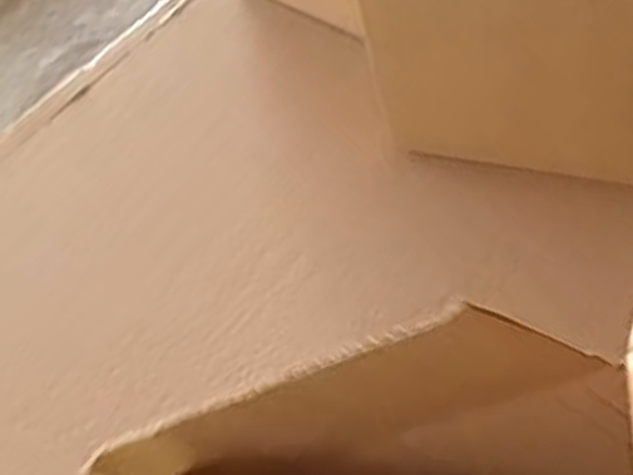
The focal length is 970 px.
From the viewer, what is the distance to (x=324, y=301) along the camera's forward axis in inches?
25.70

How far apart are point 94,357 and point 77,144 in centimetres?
20.1

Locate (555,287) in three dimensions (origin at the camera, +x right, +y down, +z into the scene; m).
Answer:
(0.162, 0.035, 0.650)

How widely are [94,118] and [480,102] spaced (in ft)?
1.09

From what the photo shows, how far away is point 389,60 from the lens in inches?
26.69

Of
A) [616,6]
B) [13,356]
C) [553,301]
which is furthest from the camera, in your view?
[13,356]

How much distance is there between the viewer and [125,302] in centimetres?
73.8

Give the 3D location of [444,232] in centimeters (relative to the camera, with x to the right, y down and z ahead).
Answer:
(8.6, -0.3, 65.6)

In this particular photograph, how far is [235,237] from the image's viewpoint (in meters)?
0.74

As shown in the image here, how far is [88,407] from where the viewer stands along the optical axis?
2.210 ft

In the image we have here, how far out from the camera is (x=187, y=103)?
0.82m

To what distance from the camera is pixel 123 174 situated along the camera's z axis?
2.628 feet

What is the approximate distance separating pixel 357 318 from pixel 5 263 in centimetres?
28.4

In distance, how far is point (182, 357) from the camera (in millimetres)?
663

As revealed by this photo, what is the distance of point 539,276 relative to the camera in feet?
2.14

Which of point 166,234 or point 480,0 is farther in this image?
point 166,234

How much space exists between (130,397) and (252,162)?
206 mm

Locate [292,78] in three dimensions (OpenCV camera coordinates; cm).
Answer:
(-1.8, -13.0, 80.9)

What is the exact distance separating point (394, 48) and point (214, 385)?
0.25 meters

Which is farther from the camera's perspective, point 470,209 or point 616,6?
point 470,209

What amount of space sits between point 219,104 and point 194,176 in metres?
0.07

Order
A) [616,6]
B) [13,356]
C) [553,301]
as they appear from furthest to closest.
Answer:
[13,356] > [553,301] > [616,6]

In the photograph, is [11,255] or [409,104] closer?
[409,104]
